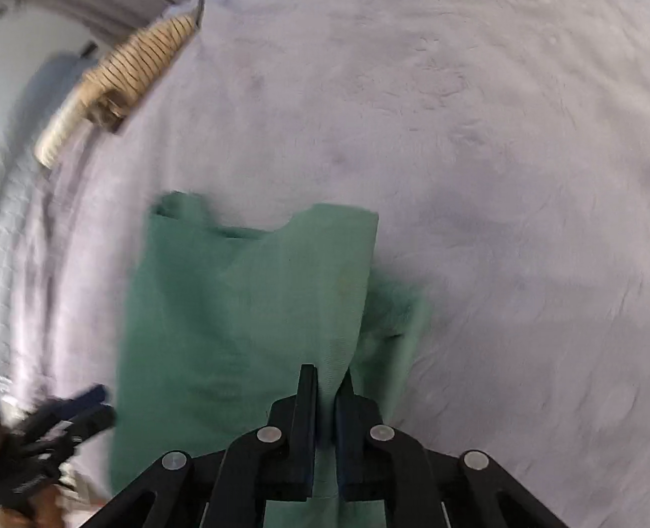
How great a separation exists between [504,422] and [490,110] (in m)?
0.214

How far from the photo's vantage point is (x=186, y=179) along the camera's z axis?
1.179ft

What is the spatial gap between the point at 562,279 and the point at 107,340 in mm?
528

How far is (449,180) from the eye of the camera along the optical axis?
0.641ft

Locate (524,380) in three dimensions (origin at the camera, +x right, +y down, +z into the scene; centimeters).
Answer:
(10.9, 6.0, 13.3)

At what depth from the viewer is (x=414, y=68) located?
233mm

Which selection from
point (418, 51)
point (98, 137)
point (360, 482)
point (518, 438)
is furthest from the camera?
point (98, 137)

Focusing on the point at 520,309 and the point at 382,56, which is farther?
the point at 382,56

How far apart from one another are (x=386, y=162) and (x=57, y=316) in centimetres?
81.3

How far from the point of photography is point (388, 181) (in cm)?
21.9

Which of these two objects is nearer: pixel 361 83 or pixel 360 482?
pixel 360 482

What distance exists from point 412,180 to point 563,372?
0.159 m

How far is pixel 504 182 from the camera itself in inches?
6.86

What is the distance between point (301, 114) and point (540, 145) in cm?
21.8

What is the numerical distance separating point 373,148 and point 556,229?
5.85 inches

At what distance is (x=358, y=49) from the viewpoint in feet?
0.894

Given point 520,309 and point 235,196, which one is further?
point 235,196

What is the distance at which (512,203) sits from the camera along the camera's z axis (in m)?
0.168

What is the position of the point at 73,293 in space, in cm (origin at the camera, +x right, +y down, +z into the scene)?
(-54.7, 4.8, 50.7)

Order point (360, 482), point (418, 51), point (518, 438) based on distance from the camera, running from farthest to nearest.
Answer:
point (418, 51)
point (518, 438)
point (360, 482)

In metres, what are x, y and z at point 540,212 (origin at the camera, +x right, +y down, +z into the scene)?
(0.133, -0.036, 0.157)

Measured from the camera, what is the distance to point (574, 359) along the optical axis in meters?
0.121

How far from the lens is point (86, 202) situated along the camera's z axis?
0.612 meters
